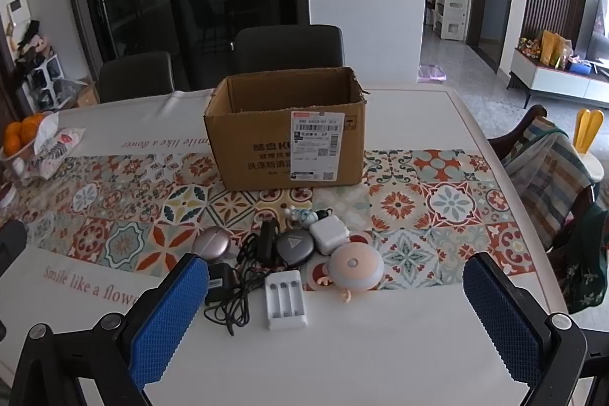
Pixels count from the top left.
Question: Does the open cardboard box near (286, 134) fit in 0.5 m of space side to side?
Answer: Yes

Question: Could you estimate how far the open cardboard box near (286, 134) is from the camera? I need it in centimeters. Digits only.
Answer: 44.2

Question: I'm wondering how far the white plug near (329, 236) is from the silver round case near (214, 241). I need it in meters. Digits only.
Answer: 0.162

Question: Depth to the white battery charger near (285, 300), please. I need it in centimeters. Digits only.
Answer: 36.1

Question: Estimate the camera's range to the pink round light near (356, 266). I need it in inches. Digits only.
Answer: 14.4

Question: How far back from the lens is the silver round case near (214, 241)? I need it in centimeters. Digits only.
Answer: 40.1

